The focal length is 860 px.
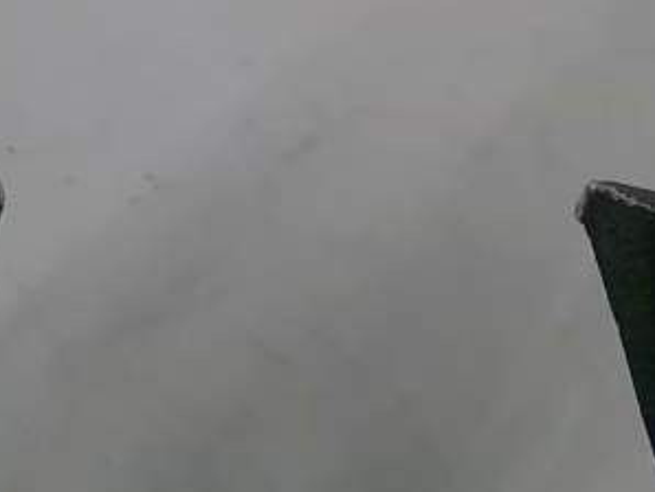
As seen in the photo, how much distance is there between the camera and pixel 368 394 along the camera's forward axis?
180mm

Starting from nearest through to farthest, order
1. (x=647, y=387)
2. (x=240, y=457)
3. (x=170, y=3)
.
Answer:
(x=647, y=387)
(x=240, y=457)
(x=170, y=3)

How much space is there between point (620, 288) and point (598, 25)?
4.52 inches

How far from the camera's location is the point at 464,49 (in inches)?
7.84

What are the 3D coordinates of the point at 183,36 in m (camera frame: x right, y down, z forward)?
(-0.035, -0.051, 0.204)

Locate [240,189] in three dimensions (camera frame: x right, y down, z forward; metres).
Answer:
(-0.020, -0.013, 0.193)

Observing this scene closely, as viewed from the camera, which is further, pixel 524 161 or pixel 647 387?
pixel 524 161

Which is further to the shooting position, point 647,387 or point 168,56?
point 168,56

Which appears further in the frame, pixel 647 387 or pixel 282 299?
pixel 282 299

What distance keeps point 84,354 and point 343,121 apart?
3.04 inches

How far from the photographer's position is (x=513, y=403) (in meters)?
0.177

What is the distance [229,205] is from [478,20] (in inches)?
2.85

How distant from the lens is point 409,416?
17.8cm

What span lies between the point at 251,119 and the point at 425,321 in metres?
0.060

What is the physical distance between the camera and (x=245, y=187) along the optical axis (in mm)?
193

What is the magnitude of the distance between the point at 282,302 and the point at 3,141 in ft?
0.259

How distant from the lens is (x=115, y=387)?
182mm

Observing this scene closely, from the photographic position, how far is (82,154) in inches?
7.77

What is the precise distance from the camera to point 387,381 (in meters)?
0.180

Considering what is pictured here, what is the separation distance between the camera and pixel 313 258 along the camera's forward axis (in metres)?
0.188

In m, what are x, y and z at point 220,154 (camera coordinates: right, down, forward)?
(-0.025, -0.021, 0.195)

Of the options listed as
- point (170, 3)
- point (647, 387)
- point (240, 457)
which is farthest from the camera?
point (170, 3)
